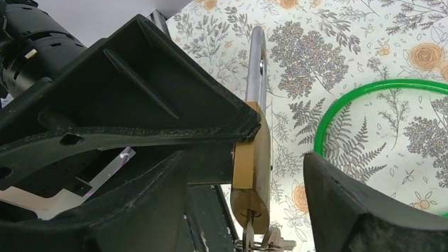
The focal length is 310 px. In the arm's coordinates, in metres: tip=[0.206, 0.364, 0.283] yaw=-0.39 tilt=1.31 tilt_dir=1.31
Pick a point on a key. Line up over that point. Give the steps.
Key: pixel (248, 241)
Going straight down, the gripper lands at: (245, 158)
Gap right in the picture ≈ -0.002 m
Gap up in the picture ≈ -0.038 m
Picture right, in the arm's axes = (cos(yaw), sin(yaw)) = (cos(-0.39), sin(-0.39)) = (0.925, -0.380)
Picture up, in the arm's axes = (-sin(yaw), cos(yaw)) = (0.380, 0.925)
Move = gap right × picture right + gap up × picture up = -0.002 × (0.925, -0.380) + (-0.038) × (0.380, 0.925) = (-0.016, -0.034) m
Target = tip + move = (0.206, 0.364) + (-0.016, -0.034) = (0.190, 0.330) m
Distance to move = √((-0.016)² + (-0.034)²) = 0.038 m
Lined up to begin with (within 0.02 m)? 0.038 ≥ 0.02, so no
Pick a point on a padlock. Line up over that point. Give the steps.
Padlock: pixel (252, 159)
Going straight down, the gripper lands at: (245, 158)
Gap right in the picture ≈ 0.013 m
Gap up in the picture ≈ -0.007 m
Picture right, in the arm's axes = (cos(yaw), sin(yaw)) = (cos(-0.39), sin(-0.39)) = (0.925, -0.380)
Picture up, in the arm's axes = (-sin(yaw), cos(yaw)) = (0.380, 0.925)
Move = gap right × picture right + gap up × picture up = 0.013 × (0.925, -0.380) + (-0.007) × (0.380, 0.925) = (0.009, -0.011) m
Target = tip + move = (0.206, 0.364) + (0.009, -0.011) = (0.215, 0.353) m
Distance to move = √(0.009² + (-0.011)²) = 0.014 m
Lined up to begin with (within 0.02 m)? 0.014 < 0.02, so yes
